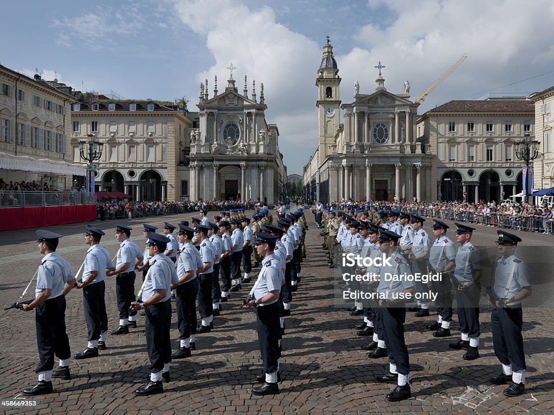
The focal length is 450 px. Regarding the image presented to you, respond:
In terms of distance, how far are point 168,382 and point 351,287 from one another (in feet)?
19.9

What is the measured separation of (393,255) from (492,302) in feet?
4.86

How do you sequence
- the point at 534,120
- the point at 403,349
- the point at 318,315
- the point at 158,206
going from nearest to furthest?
the point at 403,349
the point at 318,315
the point at 158,206
the point at 534,120

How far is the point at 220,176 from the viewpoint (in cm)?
6890

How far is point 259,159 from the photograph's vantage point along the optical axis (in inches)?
2653

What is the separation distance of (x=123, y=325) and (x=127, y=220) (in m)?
33.7

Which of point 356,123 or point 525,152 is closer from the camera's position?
point 525,152

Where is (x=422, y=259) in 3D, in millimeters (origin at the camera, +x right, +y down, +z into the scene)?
(3152, 1124, 9615)

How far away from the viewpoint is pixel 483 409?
5.39 m

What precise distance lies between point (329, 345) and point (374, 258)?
168 cm

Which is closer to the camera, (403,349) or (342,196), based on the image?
(403,349)

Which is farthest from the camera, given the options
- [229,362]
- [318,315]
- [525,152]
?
[525,152]

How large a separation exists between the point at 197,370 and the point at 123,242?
3185 millimetres

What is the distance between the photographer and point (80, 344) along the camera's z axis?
25.1 feet

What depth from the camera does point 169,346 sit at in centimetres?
622

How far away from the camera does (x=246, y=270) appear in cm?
1372

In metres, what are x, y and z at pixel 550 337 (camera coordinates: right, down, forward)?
(4.81, 2.29, 7.82)

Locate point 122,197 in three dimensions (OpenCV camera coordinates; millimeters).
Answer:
(-16809, -1124, 48616)

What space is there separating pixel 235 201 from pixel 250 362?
6004 centimetres

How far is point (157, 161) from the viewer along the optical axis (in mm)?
67119

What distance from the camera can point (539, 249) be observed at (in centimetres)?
1636

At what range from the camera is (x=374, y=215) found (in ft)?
70.9

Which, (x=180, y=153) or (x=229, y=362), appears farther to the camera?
(x=180, y=153)
